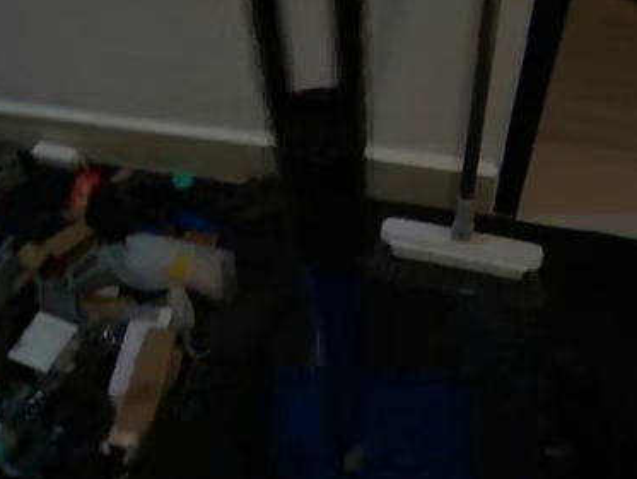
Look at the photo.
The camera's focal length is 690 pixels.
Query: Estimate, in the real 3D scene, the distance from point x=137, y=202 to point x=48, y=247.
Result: The distance is about 5.6 inches.
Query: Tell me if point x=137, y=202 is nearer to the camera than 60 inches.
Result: Yes
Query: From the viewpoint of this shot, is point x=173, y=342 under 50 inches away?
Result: Yes
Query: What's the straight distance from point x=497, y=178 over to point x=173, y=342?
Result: About 19.4 inches.
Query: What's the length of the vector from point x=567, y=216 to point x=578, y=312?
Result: I'd say 6.5 inches.
